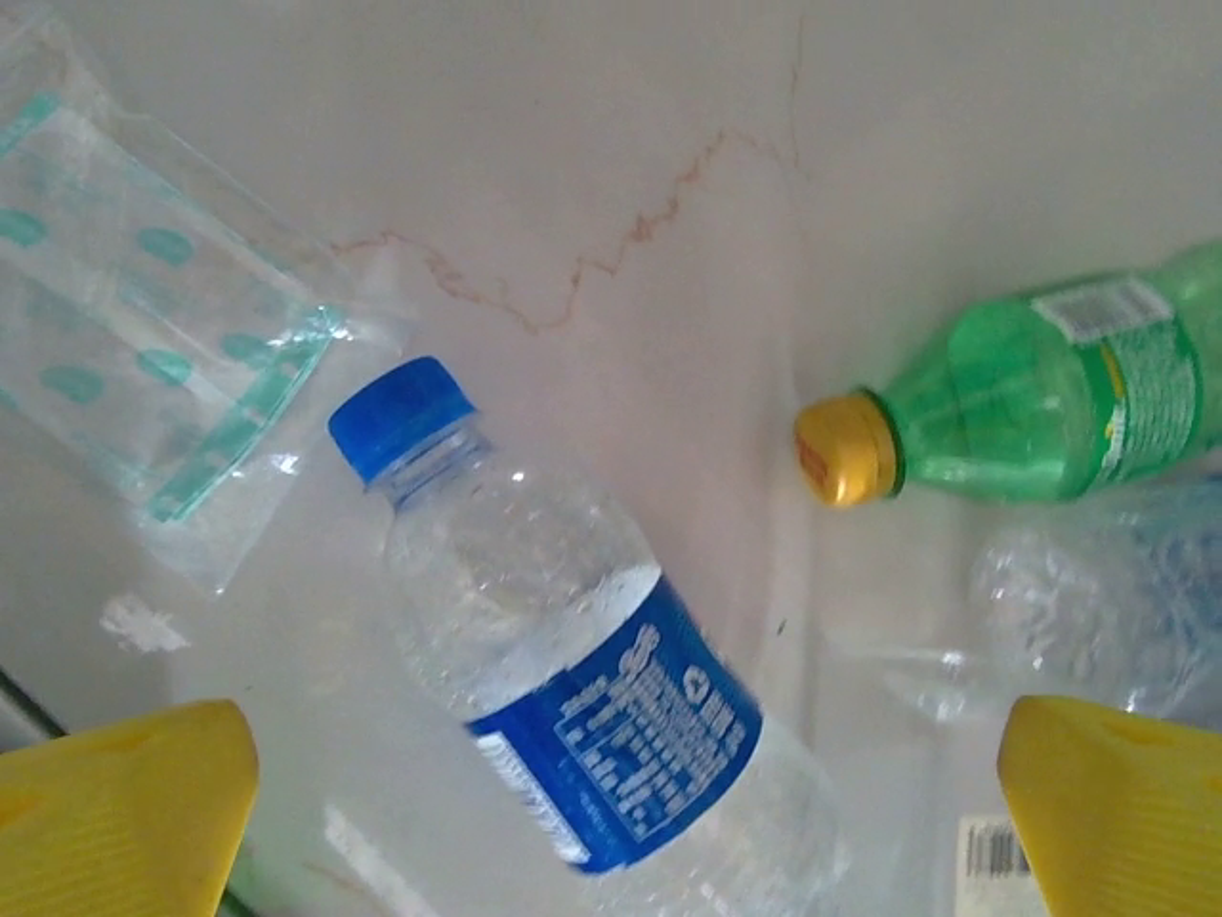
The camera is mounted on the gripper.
Input: To get the green bottle seen at (x=1062, y=390) sliding toward the barcode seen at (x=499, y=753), which side of it do I hit, right or left, camera view?
Output: right
Input: Nudge the barcode a little leftward in the picture: are the green bottle seen at (x=1062, y=390) and the barcode then further apart or closer together?
Output: further apart
